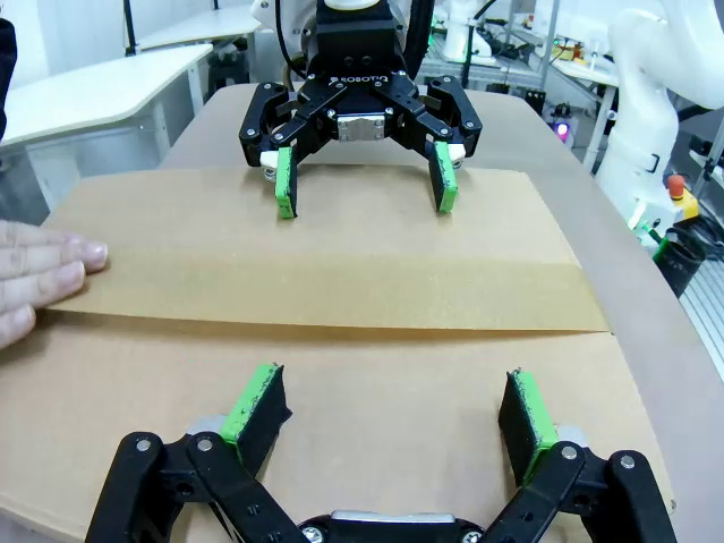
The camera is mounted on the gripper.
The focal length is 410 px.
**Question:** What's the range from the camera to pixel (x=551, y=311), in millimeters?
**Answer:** About 183 mm.

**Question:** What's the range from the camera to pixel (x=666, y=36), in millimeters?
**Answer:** About 402 mm.

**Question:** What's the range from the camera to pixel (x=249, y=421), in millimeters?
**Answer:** About 104 mm.

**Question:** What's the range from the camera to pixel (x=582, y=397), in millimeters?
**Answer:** About 148 mm.

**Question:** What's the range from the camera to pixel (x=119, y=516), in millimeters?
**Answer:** About 65 mm.

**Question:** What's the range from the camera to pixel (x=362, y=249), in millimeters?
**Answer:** About 214 mm.

